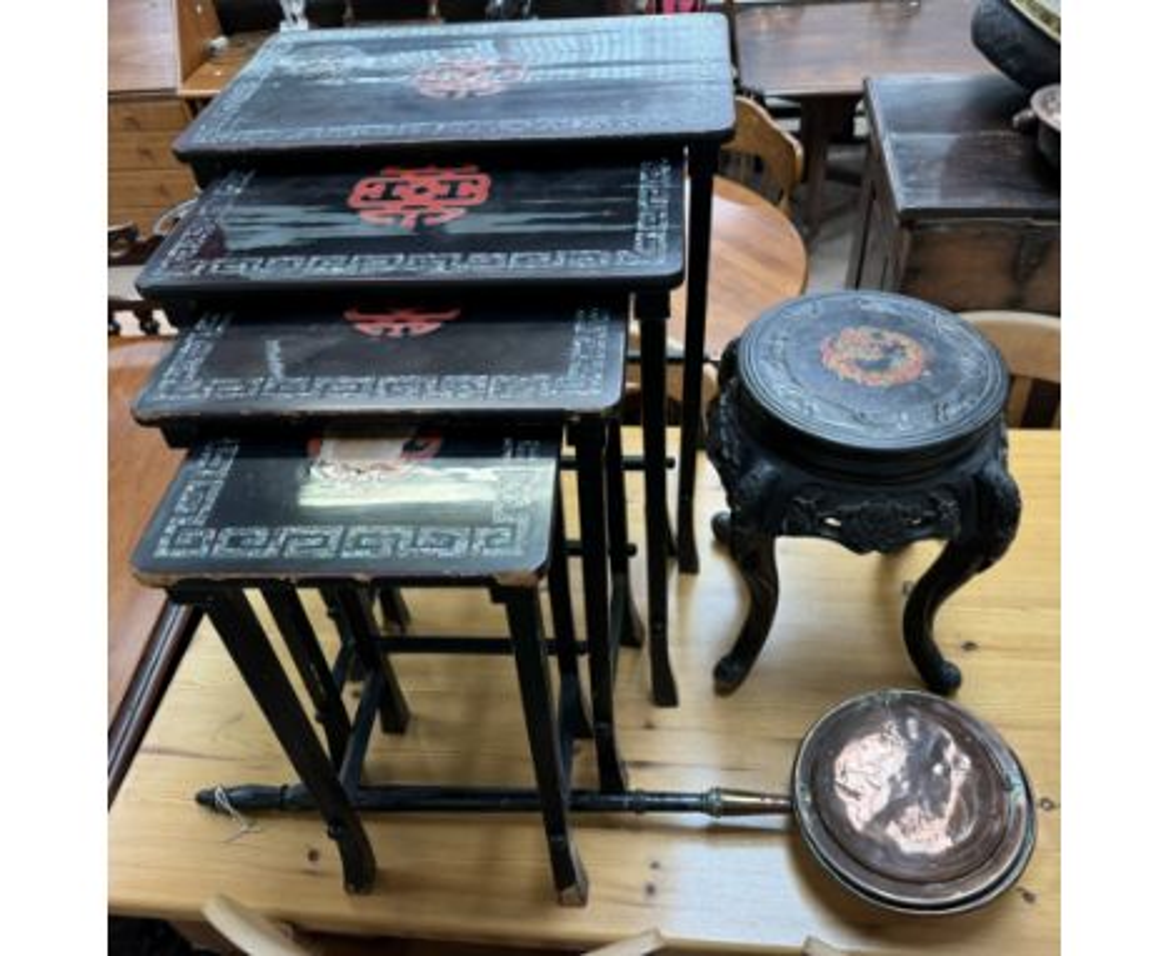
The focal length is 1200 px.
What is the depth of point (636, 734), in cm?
154.6
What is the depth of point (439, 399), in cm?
110.8
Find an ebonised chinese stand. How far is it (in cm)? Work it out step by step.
Location: (864, 454)
Edge pixels: (859, 294), (934, 689)
Apparent span = √((934 - 859)² + (689 - 294)²) = 402 px
Physical span ≈ 44.5 cm
Distance from the camera = focal length × physical span / apparent span = 1200 × 44.5 / 402 = 132.8 cm
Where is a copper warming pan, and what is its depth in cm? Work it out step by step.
Location: (844, 804)
Edge pixels: (198, 797), (1032, 804)
Apparent span = √((1032 - 198)² + (804 - 797)²) = 834 px
Physical span ≈ 95.6 cm
Distance from the camera = focal length × physical span / apparent span = 1200 × 95.6 / 834 = 137.6 cm
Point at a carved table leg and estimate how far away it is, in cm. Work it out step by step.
Location: (656, 494)
Edge pixels: (651, 294), (661, 704)
Apparent span = √((661 - 651)² + (704 - 294)²) = 410 px
Physical span ≈ 49.9 cm
Distance from the camera = focal length × physical span / apparent span = 1200 × 49.9 / 410 = 146.0 cm
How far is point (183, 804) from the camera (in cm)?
150.9
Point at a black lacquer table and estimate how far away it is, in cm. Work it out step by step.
Location: (496, 121)
Edge pixels: (241, 71), (711, 166)
Apparent span = √((711 - 241)² + (166 - 71)²) = 480 px
Physical span ≈ 53.3 cm
Distance from the camera = focal length × physical span / apparent span = 1200 × 53.3 / 480 = 133.2 cm
